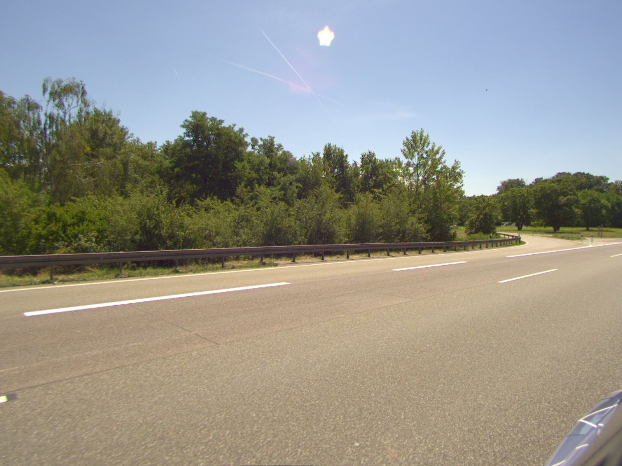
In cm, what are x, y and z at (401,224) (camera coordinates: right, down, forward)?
(642, -57, 2799)

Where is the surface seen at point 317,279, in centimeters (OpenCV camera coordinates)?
(17, 132, 1139)

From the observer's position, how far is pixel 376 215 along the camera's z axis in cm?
2542

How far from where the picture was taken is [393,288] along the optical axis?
9.89 meters

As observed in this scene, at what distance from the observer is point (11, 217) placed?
1234 centimetres

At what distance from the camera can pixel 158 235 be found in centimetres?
1470

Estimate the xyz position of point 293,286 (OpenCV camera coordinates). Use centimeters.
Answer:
(-47, 133, 997)

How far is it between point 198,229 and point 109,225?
4.39 metres

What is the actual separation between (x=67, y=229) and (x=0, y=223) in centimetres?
197

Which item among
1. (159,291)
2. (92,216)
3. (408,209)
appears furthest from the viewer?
(408,209)

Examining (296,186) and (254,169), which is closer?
(254,169)

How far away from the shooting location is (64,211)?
13.6m

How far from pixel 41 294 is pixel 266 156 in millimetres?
29507

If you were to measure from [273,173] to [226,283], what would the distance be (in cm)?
3091

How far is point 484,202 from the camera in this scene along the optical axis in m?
61.7

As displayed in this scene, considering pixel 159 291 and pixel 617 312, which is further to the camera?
pixel 159 291

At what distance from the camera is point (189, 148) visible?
37.7 metres

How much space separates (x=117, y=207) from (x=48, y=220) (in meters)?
2.29

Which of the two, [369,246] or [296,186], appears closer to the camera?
[369,246]

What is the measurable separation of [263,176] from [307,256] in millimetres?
18920

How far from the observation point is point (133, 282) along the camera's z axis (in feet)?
34.4

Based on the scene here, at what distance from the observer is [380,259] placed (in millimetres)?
18847

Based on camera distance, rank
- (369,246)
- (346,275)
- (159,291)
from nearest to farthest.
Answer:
(159,291)
(346,275)
(369,246)
